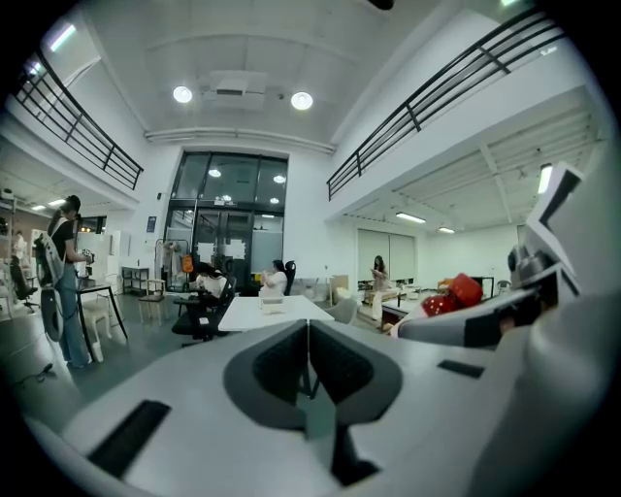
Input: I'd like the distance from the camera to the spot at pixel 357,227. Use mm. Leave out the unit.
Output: 4706
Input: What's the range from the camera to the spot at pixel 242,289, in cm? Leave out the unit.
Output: 368.3
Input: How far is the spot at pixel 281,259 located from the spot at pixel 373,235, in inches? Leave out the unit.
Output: 129.5
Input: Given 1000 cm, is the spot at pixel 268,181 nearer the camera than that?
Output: yes
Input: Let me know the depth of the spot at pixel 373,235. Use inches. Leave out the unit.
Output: 196.9
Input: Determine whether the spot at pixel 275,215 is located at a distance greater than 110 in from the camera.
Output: yes
